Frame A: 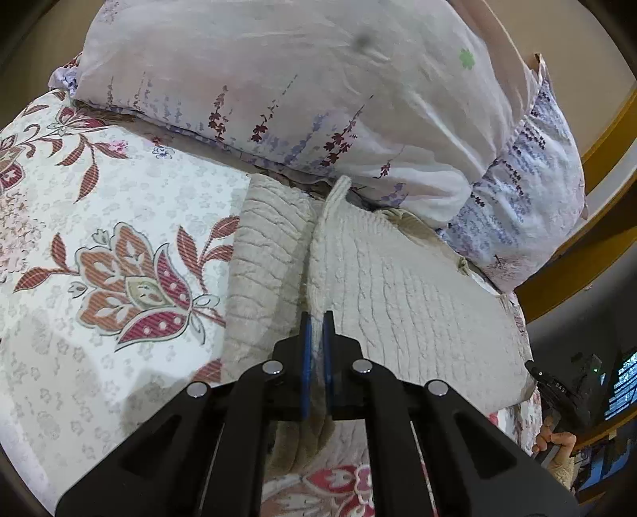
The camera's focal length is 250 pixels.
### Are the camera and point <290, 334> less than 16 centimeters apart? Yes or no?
yes

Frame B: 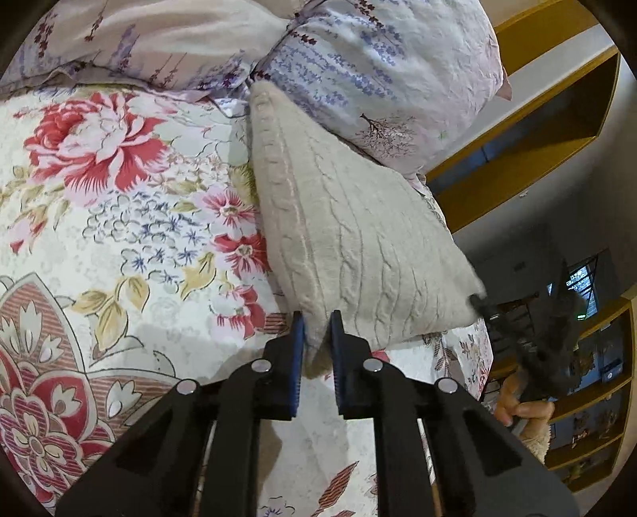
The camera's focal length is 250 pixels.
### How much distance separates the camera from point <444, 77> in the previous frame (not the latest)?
By my estimate, point <444, 77> in the previous frame (not the latest) is 14 centimeters from the camera.

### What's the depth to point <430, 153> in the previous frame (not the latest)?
Looking through the camera, point <430, 153> in the previous frame (not the latest) is about 21 centimeters away.

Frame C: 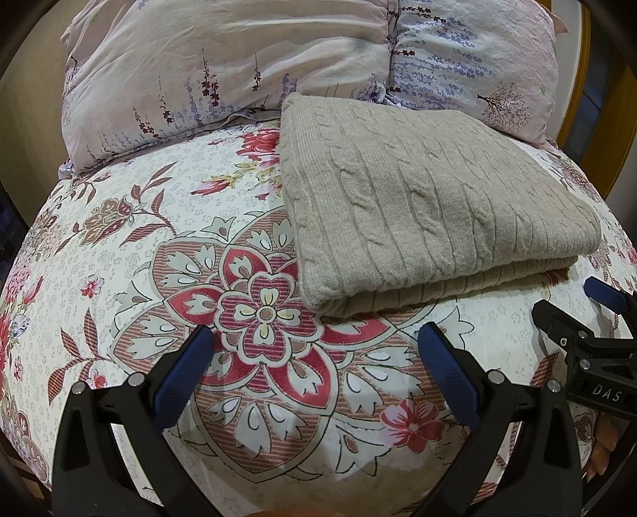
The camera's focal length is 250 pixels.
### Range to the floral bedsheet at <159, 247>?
The z-distance from the camera to the floral bedsheet at <159, 247> is 15 centimeters.

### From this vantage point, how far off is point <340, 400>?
The range from the camera to point <340, 400> is 9 centimeters.

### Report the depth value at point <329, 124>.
The camera depth at point <329, 124> is 14 centimeters.

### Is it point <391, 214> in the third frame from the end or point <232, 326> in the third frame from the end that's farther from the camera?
Of point <391, 214> in the third frame from the end and point <232, 326> in the third frame from the end, the more distant from the viewpoint is point <391, 214> in the third frame from the end.

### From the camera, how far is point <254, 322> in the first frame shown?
The distance between the lens and point <254, 322> in the first frame shown is 12 centimeters.

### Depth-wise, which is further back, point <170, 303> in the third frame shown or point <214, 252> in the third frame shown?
Of point <170, 303> in the third frame shown and point <214, 252> in the third frame shown, the one with the larger depth is point <214, 252> in the third frame shown.

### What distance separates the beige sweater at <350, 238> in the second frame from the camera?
The distance from the camera to the beige sweater at <350, 238> in the second frame is 13 centimeters.

